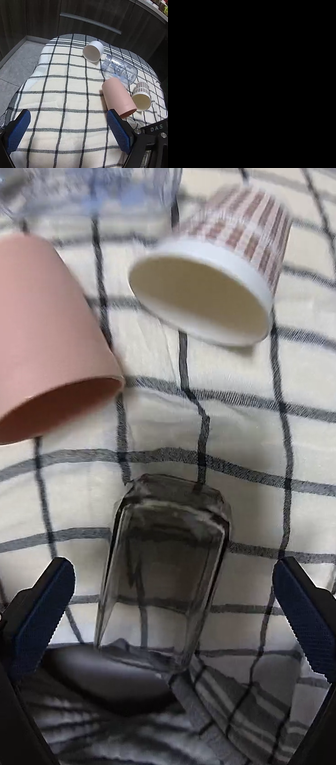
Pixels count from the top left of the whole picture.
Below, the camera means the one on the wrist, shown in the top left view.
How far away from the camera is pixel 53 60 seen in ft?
1.099

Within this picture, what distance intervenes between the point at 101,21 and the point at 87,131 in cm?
89.3

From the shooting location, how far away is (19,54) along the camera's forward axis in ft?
3.046

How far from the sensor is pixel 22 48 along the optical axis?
994mm

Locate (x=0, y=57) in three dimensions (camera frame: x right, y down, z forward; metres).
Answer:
(-0.746, -0.245, 0.683)

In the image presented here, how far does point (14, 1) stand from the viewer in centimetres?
51.8

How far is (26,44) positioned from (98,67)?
107.4 cm

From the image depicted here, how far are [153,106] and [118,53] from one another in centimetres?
29.2

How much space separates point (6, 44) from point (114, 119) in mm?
1043

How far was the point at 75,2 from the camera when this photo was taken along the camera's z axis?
2.247 feet

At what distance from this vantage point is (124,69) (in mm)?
348

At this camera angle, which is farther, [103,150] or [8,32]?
[8,32]

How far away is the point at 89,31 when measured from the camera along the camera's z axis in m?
0.895

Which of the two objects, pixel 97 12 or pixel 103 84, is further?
pixel 97 12

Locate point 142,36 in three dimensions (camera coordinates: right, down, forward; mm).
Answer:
(587, -443, 817)

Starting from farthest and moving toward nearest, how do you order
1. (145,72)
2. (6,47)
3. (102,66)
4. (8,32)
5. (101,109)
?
(6,47) > (8,32) > (145,72) > (102,66) > (101,109)

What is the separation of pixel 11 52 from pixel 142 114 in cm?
116.7

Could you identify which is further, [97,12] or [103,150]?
[97,12]

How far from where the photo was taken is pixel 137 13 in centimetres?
65.3

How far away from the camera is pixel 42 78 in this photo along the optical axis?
0.284 m

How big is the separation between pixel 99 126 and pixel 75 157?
100mm

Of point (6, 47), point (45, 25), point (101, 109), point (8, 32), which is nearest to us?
point (101, 109)

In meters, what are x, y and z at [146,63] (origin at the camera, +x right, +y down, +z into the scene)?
(0.369, -0.114, 0.519)
